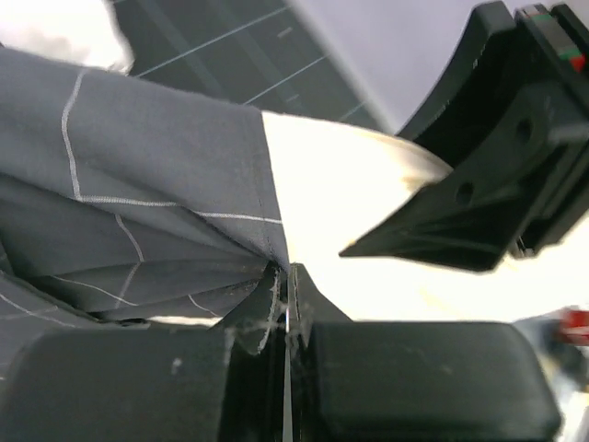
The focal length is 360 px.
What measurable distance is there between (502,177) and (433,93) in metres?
0.052

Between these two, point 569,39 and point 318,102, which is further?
point 318,102

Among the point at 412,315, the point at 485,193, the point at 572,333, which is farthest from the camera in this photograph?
the point at 572,333

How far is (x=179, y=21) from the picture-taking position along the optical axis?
54.6 centimetres

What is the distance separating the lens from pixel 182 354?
0.107 feet

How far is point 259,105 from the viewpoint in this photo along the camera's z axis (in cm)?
57.6

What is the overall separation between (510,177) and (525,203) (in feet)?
0.074

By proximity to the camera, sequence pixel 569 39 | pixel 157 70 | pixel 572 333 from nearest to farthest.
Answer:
pixel 569 39, pixel 157 70, pixel 572 333

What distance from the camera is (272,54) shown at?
2.007 feet

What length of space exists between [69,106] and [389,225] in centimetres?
13.9

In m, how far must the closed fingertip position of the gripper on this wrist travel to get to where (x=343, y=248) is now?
0.046

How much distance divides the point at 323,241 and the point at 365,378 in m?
0.149

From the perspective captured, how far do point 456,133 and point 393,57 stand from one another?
1.871ft

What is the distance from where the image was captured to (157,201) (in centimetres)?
14.1

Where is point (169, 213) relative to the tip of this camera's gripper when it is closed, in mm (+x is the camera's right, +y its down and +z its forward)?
(-46, -22, -6)

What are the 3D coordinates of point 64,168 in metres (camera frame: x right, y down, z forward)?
(-0.087, -0.021, 0.135)

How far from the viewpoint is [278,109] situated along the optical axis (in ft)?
1.937

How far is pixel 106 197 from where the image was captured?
139mm

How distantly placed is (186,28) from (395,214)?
20.73 inches

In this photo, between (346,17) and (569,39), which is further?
(346,17)

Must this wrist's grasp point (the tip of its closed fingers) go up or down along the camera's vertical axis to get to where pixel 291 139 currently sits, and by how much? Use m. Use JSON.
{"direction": "up", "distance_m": 0.054}

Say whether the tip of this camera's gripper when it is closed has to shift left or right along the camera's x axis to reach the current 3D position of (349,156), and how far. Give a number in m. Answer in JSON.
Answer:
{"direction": "right", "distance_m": 0.027}

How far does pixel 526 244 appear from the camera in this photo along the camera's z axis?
6.66 inches

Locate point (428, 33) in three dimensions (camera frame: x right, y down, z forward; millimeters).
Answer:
(220, -313, 593)

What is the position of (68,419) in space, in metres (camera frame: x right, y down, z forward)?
(-0.019, 0.016, 0.029)

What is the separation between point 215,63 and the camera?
55.8 centimetres

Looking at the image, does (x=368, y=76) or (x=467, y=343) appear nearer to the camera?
(x=467, y=343)
